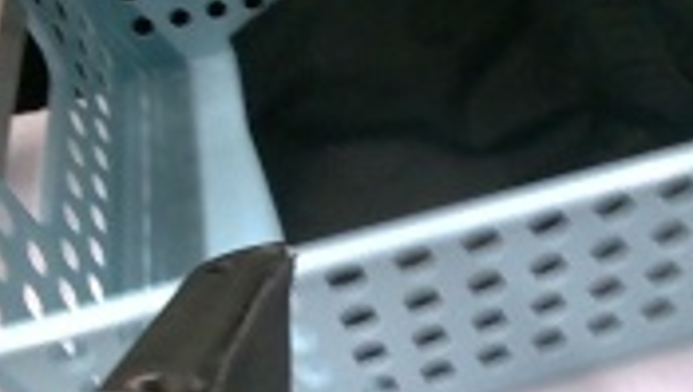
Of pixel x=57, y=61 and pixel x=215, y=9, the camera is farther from pixel x=215, y=9.
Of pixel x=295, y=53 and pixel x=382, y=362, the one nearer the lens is pixel x=382, y=362.
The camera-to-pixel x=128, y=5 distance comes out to 13.8 in.
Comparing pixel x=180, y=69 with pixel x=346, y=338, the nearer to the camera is pixel x=346, y=338.
